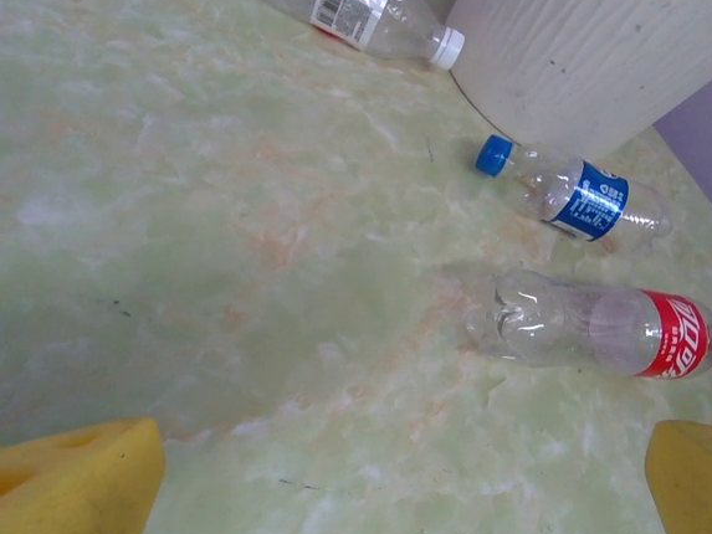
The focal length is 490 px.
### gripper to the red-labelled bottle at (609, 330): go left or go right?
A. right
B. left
A

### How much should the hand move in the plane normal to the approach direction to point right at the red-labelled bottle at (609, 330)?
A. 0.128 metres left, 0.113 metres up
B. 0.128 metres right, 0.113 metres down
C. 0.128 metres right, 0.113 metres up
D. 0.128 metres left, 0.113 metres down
B

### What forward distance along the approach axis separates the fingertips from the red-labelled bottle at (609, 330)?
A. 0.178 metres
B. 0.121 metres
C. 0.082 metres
A

